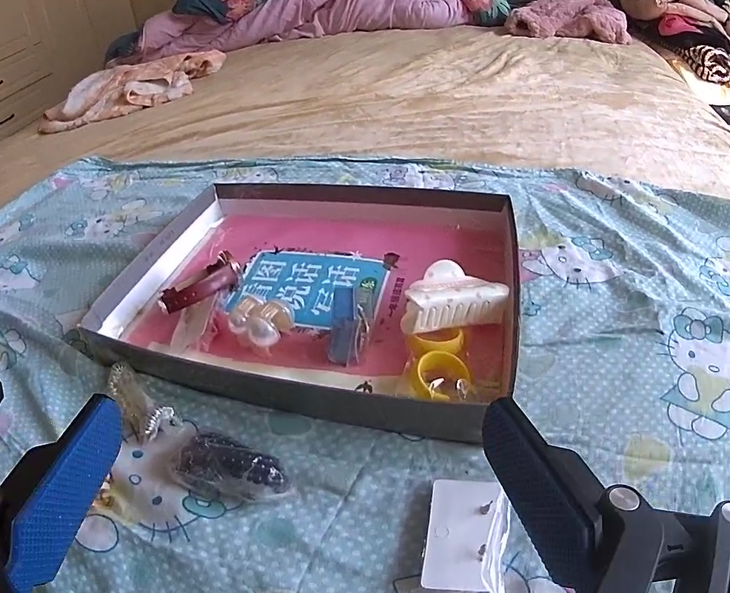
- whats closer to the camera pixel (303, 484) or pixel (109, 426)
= pixel (109, 426)
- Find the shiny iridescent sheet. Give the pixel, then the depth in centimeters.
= Can't see any shiny iridescent sheet
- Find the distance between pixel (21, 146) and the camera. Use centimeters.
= 87.8
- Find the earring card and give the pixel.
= (462, 534)
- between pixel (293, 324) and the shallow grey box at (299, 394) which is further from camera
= pixel (293, 324)
